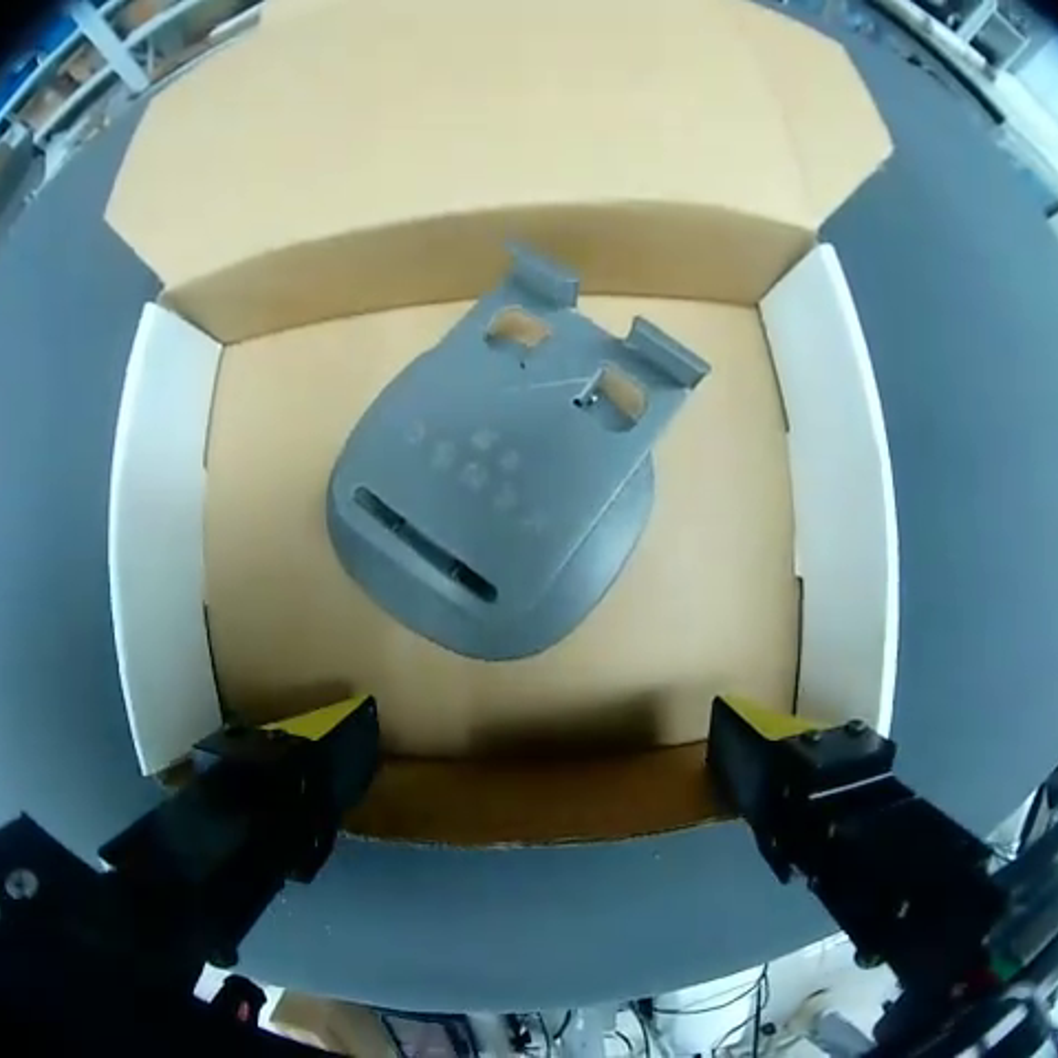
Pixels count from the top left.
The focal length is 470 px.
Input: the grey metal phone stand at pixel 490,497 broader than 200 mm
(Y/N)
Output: N.
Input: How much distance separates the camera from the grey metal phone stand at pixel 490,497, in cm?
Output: Estimated at 11.2 cm.
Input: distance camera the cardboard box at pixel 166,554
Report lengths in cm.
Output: 10.8 cm or so.
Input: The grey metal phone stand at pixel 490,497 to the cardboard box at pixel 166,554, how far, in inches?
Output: It comes to 4.1 in.
